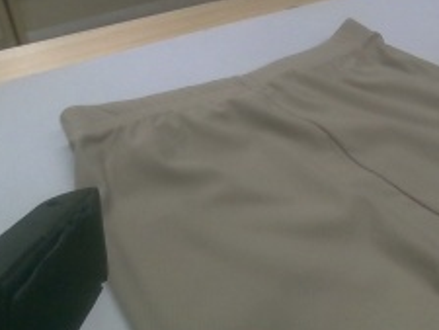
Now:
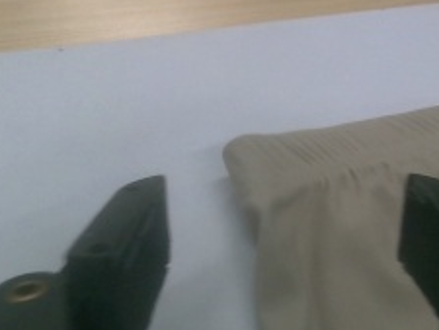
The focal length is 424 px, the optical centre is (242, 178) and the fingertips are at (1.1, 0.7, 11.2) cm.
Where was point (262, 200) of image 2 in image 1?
[76, 137]
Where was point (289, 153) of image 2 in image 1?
[103, 112]
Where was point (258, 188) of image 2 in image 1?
[75, 132]
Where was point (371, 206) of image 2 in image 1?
[160, 132]
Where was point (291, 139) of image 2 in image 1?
[107, 105]
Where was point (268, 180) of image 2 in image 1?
[83, 127]
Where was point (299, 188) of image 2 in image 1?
[107, 130]
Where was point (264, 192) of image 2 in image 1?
[78, 133]
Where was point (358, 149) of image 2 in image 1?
[154, 105]
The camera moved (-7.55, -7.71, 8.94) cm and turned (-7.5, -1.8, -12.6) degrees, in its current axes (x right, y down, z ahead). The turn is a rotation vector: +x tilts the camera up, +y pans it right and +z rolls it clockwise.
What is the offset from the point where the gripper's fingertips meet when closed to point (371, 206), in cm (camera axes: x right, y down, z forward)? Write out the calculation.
Match in image 1: (160, 132)
Lens distortion: small
Corrected for the turn = (160, 132) rotated by (7.5, 1.8, 12.6) degrees = (190, 60)
Shift in x = 190 - 371 = -181 px
Pixels from centre = 190 - 242 = -52 px
Depth = (focal length · move right - pixels from centre · move ahead) / shift = (424 · (-7.55) - (-52) · 8.94) / (-181) = (-3201.2 - (-464.88)) / (-181) = -2736.32 / (-181) = 15.1 cm
Right of the camera = (x - centre x) · depth / focal length = (371 - 242) · 15.1 / 424 = 4.6 cm
Down from the camera = (y - centre y) · depth / focal length = (206 - 178) · 15.1 / 424 = 1.0 cm
From the fingertips = (right, down, depth) - fingertips = (4.6, 1.0, 15.1) - (1.1, 0.7, 11.2) = (3.5, 0.3, 3.9) cm
If I closed now, would that point be between the fingertips? no
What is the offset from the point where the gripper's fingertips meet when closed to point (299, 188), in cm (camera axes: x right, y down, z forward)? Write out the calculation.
Match in image 1: (107, 130)
Lens distortion: small
Corrected for the turn = (107, 130) rotated by (7.5, 1.8, 12.6) degrees = (138, 46)
Shift in x = 138 - 299 = -161 px
Pixels from centre = 138 - 242 = -104 px
Depth = (focal length · move right - pixels from centre · move ahead) / shift = (424 · (-7.55) - (-104) · 8.94) / (-161) = (-3201.2 - (-929.76)) / (-161) = -2271.44 / (-161) = 14.1 cm
Right of the camera = (x - centre x) · depth / focal length = (299 - 242) · 14.1 / 424 = 1.9 cm
Down from the camera = (y - centre y) · depth / focal length = (188 - 178) · 14.1 / 424 = 0.3 cm
From the fingertips = (right, down, depth) - fingertips = (1.9, 0.3, 14.1) - (1.1, 0.7, 11.2) = (0.8, -0.4, 2.9) cm
If I closed now, would that point be between the fingertips? no
